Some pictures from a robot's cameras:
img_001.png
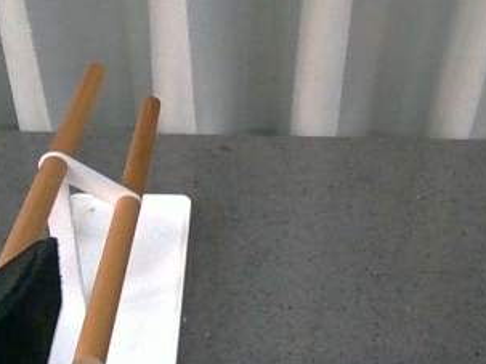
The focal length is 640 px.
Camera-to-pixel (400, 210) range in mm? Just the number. 580
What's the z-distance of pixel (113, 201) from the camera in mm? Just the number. 394
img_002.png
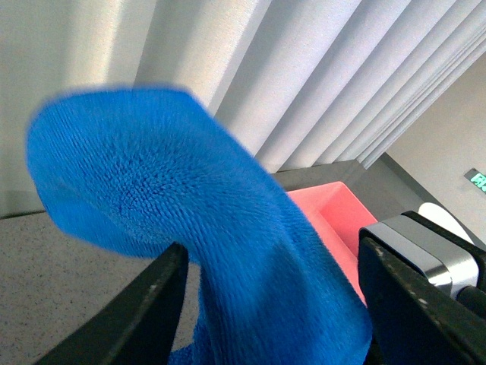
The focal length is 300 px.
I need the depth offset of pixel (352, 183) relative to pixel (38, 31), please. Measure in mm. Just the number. 765
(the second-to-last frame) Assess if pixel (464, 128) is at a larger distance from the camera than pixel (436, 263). yep
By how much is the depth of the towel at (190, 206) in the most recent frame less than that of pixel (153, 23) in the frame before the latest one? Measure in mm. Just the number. 509
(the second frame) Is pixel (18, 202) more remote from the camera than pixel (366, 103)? nope
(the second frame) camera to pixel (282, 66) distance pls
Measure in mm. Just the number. 505
